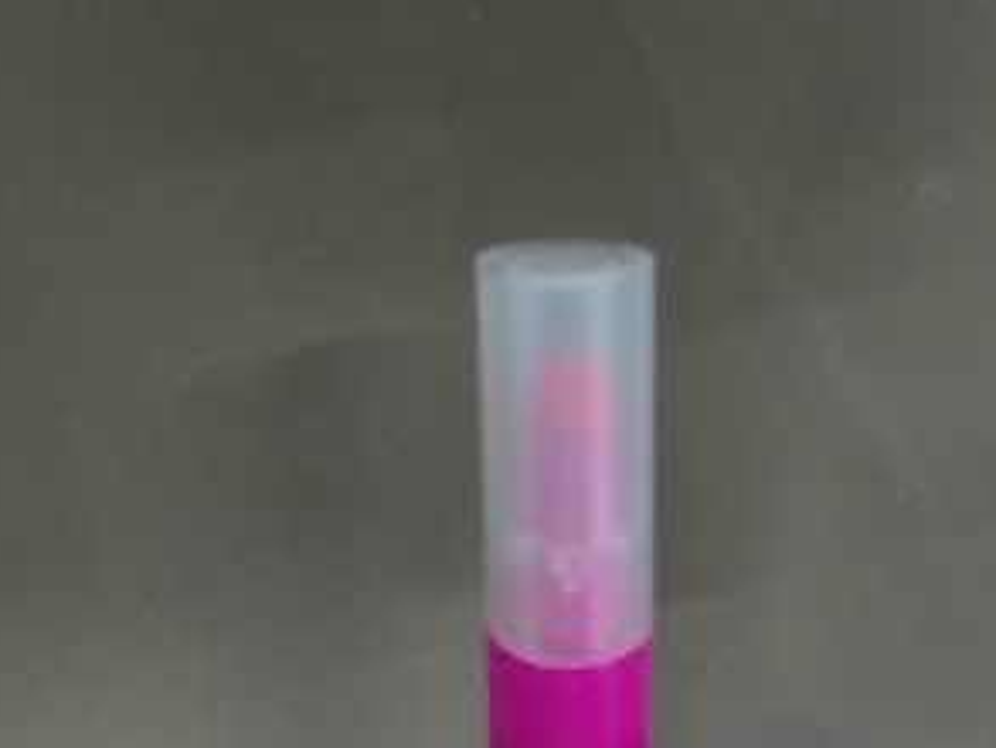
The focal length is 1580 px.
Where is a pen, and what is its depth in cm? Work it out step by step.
Position in the image: (565, 307)
Endpoints: (491, 674), (647, 674)
Size in the image = 647 - 491 = 156 px
True size ≈ 1.5 cm
Depth = focal length * true size / size in the image = 1580 * 1.5 / 156 = 15.2 cm
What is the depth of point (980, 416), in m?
0.173
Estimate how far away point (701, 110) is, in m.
0.168
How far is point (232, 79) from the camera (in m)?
0.169
